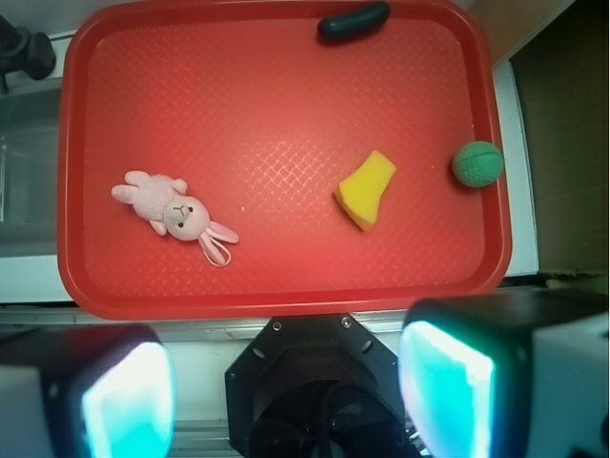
point (333, 335) observed depth	27.7 cm
depth at point (336, 252)	29.9 cm
point (144, 230) depth	29.6 cm
lens-to-point (511, 164) distance	31.3 cm
point (595, 169) depth value	24.0 cm
